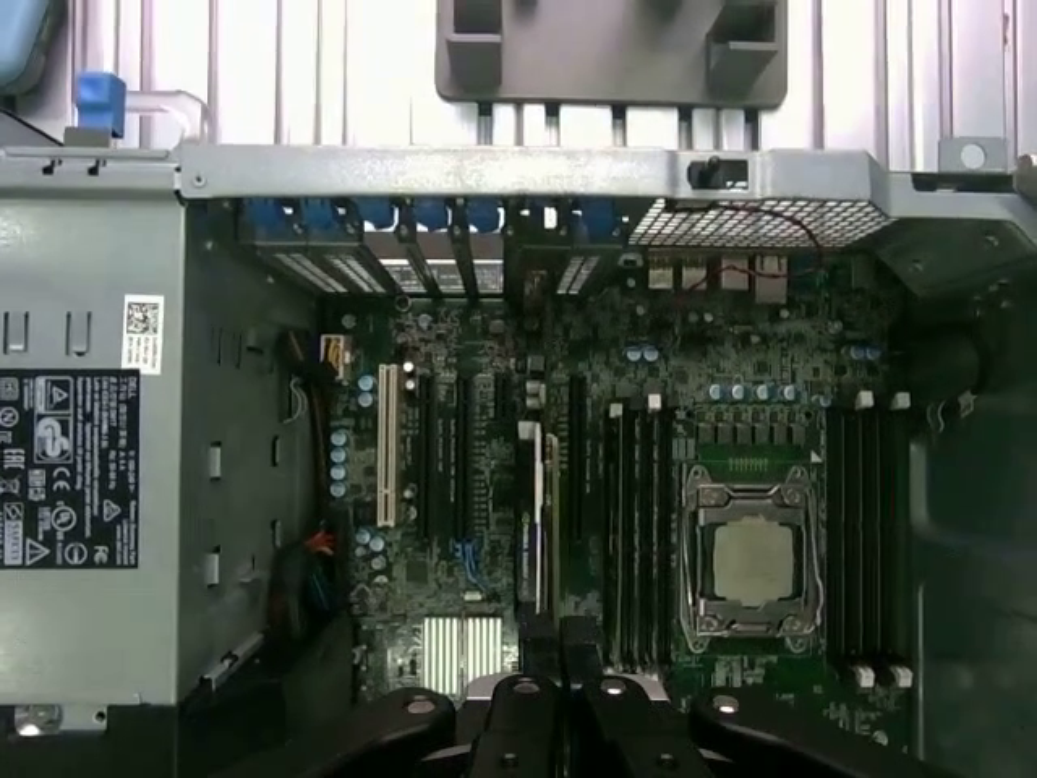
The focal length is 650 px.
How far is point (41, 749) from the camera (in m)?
0.20
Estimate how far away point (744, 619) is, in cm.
34.8
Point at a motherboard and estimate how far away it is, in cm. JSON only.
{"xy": [660, 454], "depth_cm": 35.2}
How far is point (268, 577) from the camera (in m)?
0.28
